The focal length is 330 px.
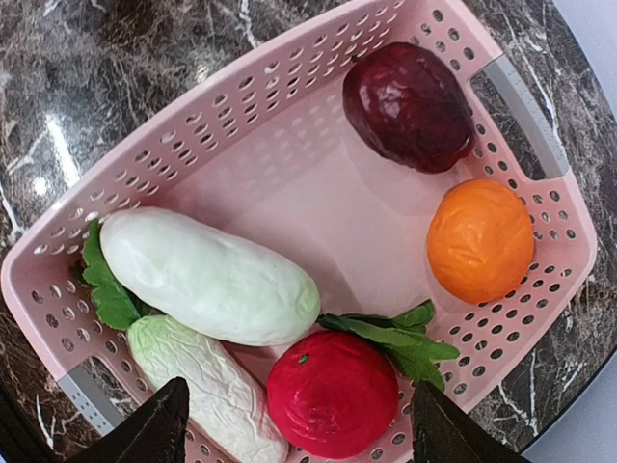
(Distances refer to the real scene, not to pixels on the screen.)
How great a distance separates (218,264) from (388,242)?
12.1 centimetres

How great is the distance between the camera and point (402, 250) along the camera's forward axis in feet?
0.737

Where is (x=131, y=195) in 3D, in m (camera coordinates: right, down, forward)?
(-0.093, -0.020, 0.166)

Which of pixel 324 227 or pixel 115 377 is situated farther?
pixel 324 227

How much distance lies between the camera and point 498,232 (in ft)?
0.566

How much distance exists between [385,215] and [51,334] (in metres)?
0.216

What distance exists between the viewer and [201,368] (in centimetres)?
16.7

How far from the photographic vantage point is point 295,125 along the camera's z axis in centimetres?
21.6

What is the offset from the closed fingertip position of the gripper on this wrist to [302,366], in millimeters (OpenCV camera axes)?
(1, 18, 71)

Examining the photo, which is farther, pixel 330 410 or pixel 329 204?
pixel 329 204

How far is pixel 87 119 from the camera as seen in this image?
201 mm

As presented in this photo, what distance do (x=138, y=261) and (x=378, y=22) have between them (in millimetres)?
186

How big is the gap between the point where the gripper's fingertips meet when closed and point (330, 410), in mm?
67

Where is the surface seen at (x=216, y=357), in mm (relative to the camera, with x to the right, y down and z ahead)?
(-48, 72, 176)

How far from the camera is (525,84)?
24.1 centimetres

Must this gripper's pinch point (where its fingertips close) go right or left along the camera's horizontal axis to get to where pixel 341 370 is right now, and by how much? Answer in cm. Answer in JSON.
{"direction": "right", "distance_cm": 2.1}

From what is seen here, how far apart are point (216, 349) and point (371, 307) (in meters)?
0.108

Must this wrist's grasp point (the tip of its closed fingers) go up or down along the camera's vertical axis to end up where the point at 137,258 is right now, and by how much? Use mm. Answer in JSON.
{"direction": "up", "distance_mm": 39}

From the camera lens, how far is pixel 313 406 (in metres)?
0.150

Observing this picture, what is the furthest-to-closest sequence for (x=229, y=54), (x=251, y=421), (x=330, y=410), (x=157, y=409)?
1. (x=229, y=54)
2. (x=251, y=421)
3. (x=330, y=410)
4. (x=157, y=409)

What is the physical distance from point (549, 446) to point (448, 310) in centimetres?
28.6

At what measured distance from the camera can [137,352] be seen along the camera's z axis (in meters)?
0.161

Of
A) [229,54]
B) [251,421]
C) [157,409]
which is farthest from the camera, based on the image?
[229,54]

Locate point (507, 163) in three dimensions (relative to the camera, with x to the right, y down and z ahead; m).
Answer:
(0.140, -0.046, 0.189)

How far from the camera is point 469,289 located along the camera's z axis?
184 millimetres

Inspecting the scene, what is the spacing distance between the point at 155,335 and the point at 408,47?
0.212 meters

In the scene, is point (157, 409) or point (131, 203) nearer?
point (157, 409)
